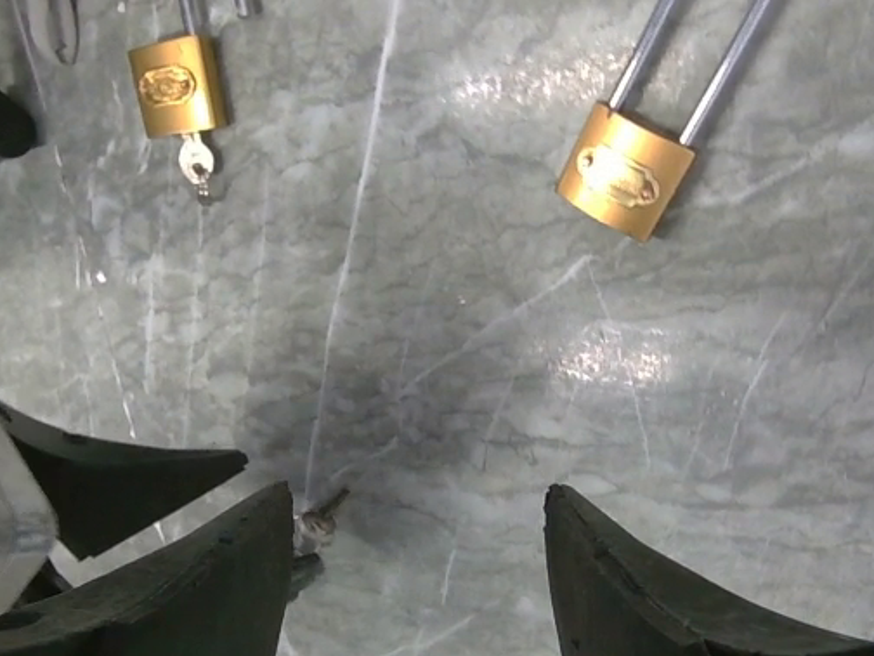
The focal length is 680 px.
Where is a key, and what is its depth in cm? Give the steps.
Pixel: (196, 157)
Opposite edges: (196, 134), (196, 195)
Apparent span = 195 − 134 = 61 px
Real span ≈ 2.3 cm
Depth = focal length × real span ÷ apparent span = 680 × 2.3 ÷ 61 = 25.6 cm
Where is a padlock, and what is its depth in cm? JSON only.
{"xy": [177, 82], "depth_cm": 24.6}
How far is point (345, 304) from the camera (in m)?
0.258
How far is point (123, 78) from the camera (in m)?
0.274
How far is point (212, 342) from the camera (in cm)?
30.5
